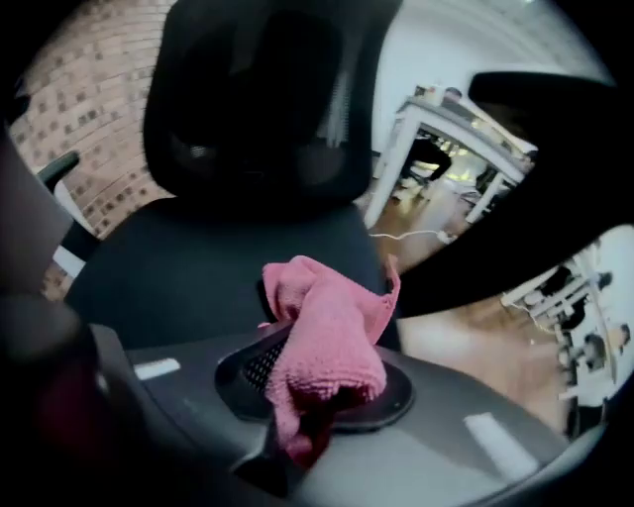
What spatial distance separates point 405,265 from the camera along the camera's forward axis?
31.84 inches

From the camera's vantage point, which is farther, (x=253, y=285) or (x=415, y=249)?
(x=415, y=249)

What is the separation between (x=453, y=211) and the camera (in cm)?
134.9

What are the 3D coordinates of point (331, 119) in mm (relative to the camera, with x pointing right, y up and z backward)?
(17, 178, -165)

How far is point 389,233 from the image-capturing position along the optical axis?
3.204 ft

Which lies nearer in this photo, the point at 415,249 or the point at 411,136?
the point at 411,136

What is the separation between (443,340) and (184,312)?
0.95 m

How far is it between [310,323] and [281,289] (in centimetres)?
5.3

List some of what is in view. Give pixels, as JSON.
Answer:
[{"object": "dark seat", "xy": [218, 258]}, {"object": "cloth", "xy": [326, 337]}]

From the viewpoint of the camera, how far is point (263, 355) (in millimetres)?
64

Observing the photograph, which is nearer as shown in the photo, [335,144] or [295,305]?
[295,305]

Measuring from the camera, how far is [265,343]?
0.222ft

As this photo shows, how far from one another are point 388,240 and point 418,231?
1.151ft

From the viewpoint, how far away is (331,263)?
17.5 cm

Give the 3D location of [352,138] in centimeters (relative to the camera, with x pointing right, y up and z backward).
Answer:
(4.9, 16.2, -18.4)

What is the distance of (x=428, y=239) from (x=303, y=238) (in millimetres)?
1174

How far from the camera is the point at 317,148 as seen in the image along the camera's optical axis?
0.640 ft

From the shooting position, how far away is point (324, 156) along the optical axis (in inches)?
8.04
